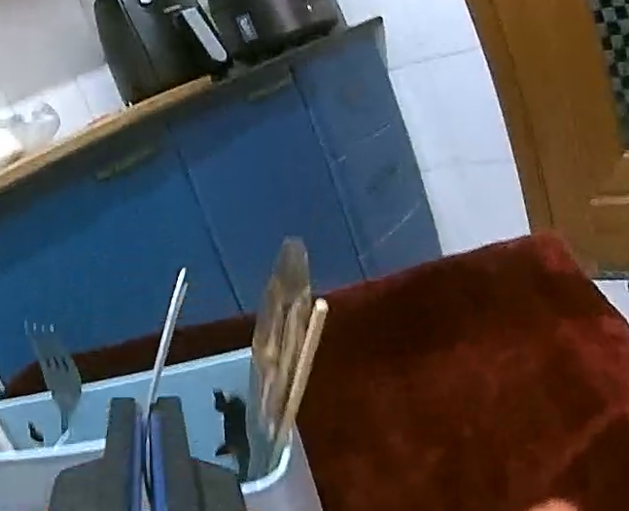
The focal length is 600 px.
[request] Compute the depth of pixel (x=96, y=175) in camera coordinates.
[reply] 88.9 cm
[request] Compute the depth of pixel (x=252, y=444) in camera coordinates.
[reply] 26.9 cm
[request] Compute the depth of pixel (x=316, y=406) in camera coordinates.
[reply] 39.8 cm
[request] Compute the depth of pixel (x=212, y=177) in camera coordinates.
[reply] 108.3 cm
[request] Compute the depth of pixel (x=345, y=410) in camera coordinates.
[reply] 38.4 cm
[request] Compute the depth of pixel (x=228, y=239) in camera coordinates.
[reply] 111.0 cm
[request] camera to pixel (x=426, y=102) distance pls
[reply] 156.0 cm
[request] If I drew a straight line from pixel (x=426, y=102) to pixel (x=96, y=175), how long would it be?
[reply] 97.6 cm
